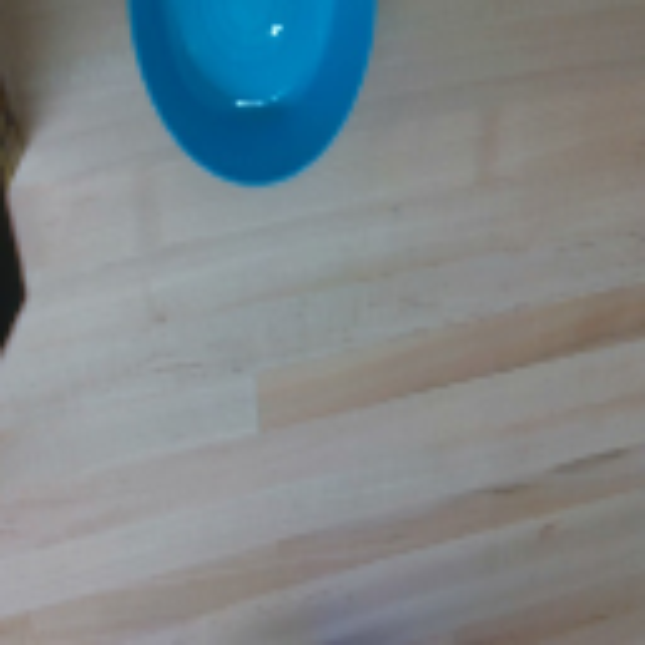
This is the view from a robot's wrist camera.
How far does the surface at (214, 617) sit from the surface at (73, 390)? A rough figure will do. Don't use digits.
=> Seven inches
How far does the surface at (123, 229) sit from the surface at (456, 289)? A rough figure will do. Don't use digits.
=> Nine inches
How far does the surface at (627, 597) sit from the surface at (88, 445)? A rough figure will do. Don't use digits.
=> Nineteen inches
